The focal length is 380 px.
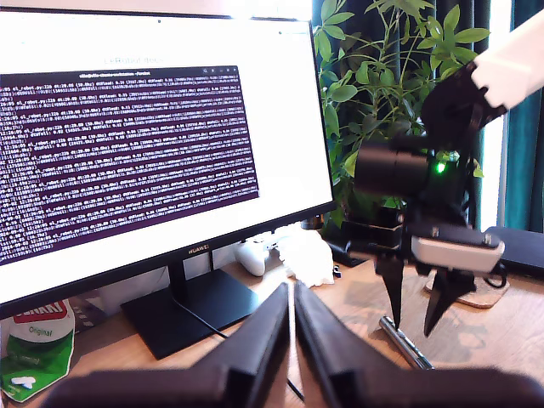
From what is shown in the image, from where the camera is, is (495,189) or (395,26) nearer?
(395,26)

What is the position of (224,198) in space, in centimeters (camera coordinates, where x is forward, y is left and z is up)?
(57.0, 8.4, 2.0)

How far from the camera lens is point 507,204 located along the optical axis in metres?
2.15

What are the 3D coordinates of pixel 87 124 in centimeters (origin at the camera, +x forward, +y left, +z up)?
(45.4, 22.8, 10.3)

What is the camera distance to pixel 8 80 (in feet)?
1.34

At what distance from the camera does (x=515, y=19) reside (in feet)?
5.41

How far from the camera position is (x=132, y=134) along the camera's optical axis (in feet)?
1.59

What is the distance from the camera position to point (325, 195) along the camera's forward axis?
2.264 ft

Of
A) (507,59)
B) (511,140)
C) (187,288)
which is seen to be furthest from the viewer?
(511,140)

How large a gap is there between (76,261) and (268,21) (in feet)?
1.41

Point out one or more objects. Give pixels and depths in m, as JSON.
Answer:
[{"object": "laser pointer", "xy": [407, 344], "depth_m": 0.473}]

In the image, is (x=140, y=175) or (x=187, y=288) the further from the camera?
(x=187, y=288)

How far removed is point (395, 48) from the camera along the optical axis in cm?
84.3

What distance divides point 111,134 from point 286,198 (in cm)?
28.0

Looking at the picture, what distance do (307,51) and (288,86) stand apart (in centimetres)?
7.1

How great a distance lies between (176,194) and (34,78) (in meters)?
0.20

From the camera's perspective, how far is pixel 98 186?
1.533ft

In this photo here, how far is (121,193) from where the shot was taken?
0.48 m
